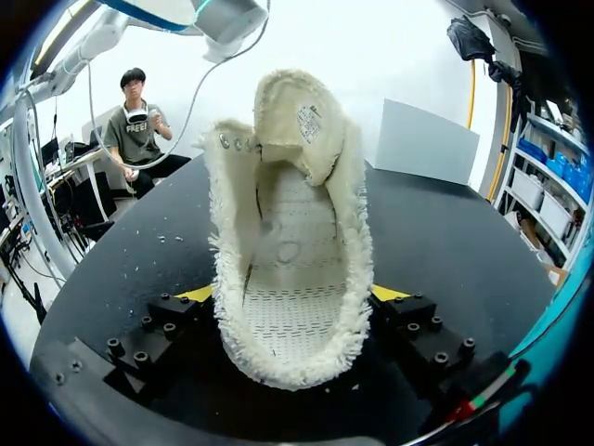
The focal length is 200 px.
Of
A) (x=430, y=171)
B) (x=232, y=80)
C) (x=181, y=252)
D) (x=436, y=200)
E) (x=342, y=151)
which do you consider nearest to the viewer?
(x=342, y=151)

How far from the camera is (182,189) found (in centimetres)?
25.4

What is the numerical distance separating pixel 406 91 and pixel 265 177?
1583 mm

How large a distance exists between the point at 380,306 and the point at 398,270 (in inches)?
3.06

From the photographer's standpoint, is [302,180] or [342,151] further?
[302,180]

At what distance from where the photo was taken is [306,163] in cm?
16.1

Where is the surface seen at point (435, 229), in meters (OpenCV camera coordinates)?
(0.165, 0.012, 0.191)

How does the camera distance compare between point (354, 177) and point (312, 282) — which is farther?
point (312, 282)

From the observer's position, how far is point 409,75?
1.030 metres

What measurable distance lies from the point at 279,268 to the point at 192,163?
35.1 cm

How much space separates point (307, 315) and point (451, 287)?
126 millimetres

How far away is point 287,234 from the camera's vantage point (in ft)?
0.490

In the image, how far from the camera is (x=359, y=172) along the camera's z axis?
0.094 metres

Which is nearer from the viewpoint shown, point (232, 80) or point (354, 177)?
point (354, 177)

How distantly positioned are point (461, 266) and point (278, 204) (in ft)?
0.623

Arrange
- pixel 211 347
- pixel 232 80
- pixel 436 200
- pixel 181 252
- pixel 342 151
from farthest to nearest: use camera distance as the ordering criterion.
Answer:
pixel 232 80 → pixel 436 200 → pixel 181 252 → pixel 342 151 → pixel 211 347

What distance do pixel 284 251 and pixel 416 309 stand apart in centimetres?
9.6

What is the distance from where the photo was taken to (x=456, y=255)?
0.499 ft

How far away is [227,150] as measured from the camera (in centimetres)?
11.5

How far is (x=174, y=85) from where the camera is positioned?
1.073m

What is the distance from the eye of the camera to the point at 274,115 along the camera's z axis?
14.3 centimetres

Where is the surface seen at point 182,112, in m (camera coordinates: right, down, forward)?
(-0.931, -0.867, 1.213)

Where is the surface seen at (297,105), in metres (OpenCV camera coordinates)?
(0.000, -0.088, 0.133)
